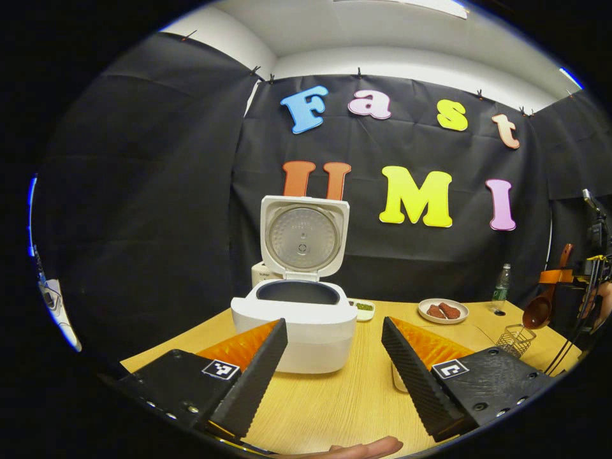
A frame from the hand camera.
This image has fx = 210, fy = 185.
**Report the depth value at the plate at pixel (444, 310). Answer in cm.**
52.2cm.

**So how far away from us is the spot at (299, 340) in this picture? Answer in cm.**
27.8cm.

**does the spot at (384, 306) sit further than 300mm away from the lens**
Yes.

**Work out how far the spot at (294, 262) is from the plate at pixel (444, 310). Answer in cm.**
53.6cm.

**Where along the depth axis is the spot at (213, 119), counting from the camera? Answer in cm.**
72.5cm.

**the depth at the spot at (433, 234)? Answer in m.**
0.729m.

